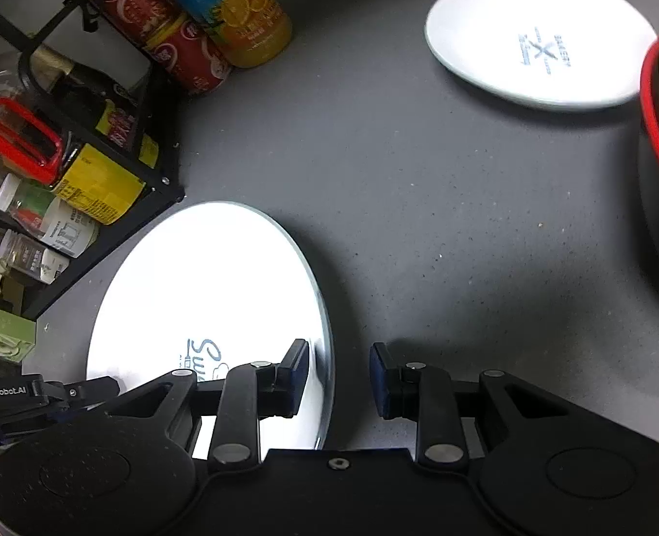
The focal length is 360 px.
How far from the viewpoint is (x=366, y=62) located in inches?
10.46

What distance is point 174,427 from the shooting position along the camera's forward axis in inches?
2.66

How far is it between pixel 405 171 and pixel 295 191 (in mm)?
78

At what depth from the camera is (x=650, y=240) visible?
5.54 inches

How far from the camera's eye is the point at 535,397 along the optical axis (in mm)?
73

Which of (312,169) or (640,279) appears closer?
(640,279)

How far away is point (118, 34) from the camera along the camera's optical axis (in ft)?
0.950

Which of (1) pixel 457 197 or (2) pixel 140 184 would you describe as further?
(2) pixel 140 184

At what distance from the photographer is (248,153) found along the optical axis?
0.285 meters

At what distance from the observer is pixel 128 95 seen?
1.021 feet

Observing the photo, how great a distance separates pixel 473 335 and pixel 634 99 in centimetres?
20.1

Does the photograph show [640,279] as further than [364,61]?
No

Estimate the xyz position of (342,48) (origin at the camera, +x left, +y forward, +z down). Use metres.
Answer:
(-0.010, 0.286, -0.198)

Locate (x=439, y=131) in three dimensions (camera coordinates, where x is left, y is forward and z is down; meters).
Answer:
(-0.071, 0.217, -0.089)

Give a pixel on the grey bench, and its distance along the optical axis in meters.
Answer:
[427,184], 0.209 meters

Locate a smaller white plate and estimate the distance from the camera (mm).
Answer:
(538, 39), 201 mm

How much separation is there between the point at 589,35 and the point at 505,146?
0.137m

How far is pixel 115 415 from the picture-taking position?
68mm

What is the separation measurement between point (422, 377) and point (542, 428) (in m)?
0.038
